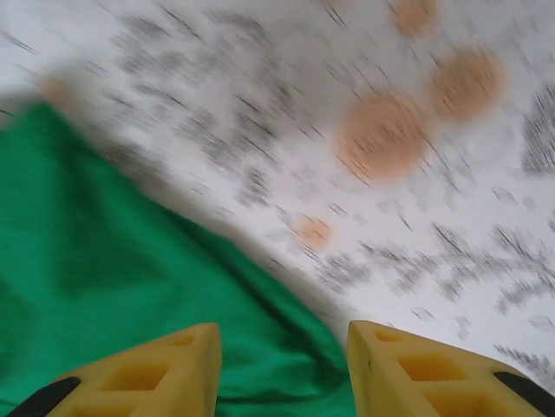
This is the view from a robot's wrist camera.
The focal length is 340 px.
Prompt: How far off is the green cloth at (130, 261) from whoever took this picture? Answer in a sentence.
Response: The distance from the camera to the green cloth at (130, 261) is 14.9 centimeters.

Prompt: Range to pixel (422, 177)? Answer in a sentence.
Response: As far as I can tell, pixel (422, 177) is 14.9 centimeters from the camera.

Prompt: What's the range from the camera to pixel (507, 321)? Answer in a sentence.
Response: Pixel (507, 321) appears at a camera distance of 15.0 centimeters.

Prompt: Estimate how far pixel (422, 177) lies from the green cloth at (130, 261) in the physical scene. Tell me briefly.
Response: Straight-line distance, the green cloth at (130, 261) to pixel (422, 177): 13.4 centimeters.

